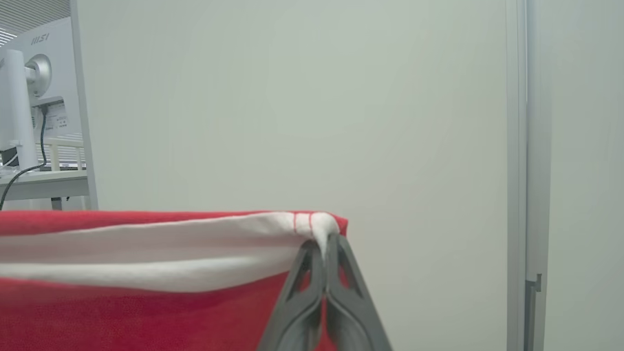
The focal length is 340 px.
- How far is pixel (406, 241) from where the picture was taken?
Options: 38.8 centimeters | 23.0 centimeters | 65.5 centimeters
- 65.5 centimeters
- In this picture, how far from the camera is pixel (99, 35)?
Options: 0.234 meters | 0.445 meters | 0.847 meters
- 0.847 meters
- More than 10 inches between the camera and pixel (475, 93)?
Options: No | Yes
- Yes
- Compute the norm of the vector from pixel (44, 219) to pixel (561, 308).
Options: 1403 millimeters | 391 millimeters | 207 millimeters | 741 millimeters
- 741 millimeters
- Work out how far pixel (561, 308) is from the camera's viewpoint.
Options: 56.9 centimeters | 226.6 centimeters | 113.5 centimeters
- 56.9 centimeters
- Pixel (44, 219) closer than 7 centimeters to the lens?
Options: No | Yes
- No
